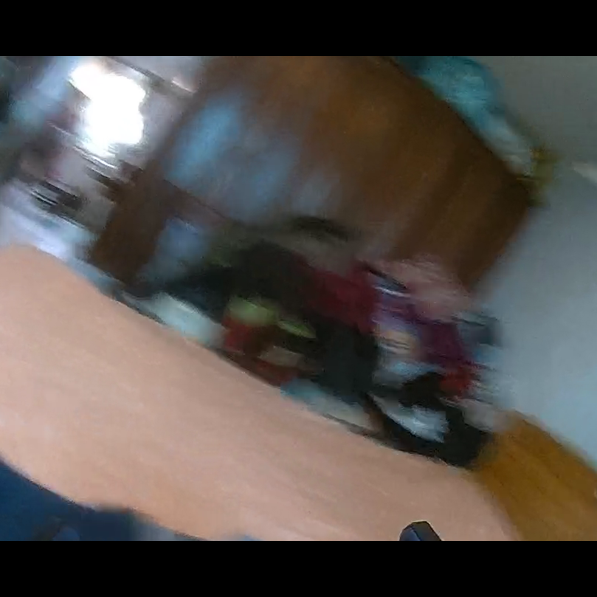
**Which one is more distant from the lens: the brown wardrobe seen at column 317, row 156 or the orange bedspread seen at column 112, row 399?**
the brown wardrobe

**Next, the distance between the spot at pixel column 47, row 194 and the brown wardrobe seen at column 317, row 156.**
1.53m

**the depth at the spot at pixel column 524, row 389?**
2.18m

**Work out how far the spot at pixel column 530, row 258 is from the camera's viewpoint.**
2.79m

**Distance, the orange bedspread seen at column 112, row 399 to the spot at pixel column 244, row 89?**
2.08m

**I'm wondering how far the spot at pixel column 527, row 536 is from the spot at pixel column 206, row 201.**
2.23m

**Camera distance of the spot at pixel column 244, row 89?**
2.40m

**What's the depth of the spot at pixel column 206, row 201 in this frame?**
2.47m

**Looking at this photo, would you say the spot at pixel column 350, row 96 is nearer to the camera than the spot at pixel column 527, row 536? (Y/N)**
N

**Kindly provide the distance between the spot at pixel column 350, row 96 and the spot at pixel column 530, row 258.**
1.51m

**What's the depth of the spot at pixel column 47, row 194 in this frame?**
2.30m

